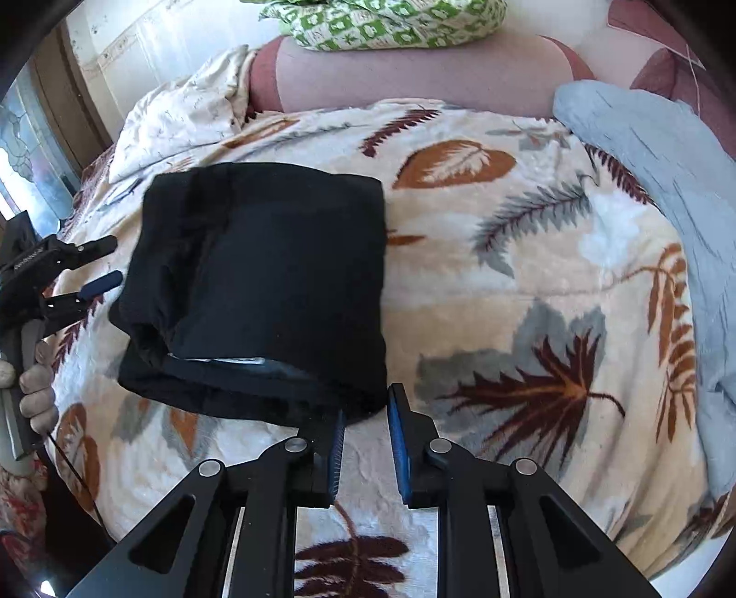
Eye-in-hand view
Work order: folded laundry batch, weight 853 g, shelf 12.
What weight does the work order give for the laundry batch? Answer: 853 g
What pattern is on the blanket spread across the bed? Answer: It has large leaves in brown, dark red and grey on a cream background.
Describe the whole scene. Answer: A folded black cloth item lies on a bed covered with a patterned blanket, with a mauve bolster and other fabrics around the edges. The dark jaws of a gripper reach in from the bottom, and a gloved hand holds another gripper at the left.
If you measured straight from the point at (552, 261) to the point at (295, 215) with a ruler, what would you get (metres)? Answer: I get 0.197 meters.
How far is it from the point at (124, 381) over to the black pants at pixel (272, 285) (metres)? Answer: Straight line: 0.145 meters.
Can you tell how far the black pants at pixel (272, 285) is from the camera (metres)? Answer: It's about 0.129 meters away.
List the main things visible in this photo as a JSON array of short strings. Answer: ["folded black cloth item", "blanket", "cushion or bolster", "green and white bundled fabric", "light blue-grey cloth", "crumpled pale cloth", "gripper jaws", "second gripper held by a gloved hand"]
